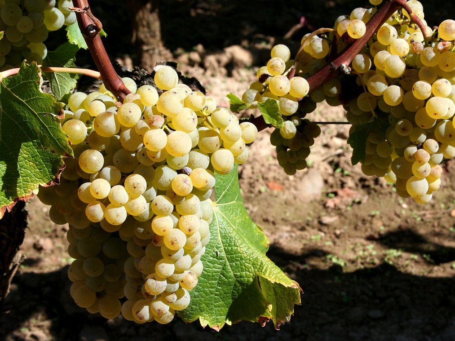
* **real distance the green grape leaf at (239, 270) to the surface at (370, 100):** 146 mm.
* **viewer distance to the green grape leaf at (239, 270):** 496 mm.
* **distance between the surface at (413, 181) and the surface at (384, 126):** 41 mm.
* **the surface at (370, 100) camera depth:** 479 mm.
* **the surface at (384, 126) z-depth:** 483 mm.
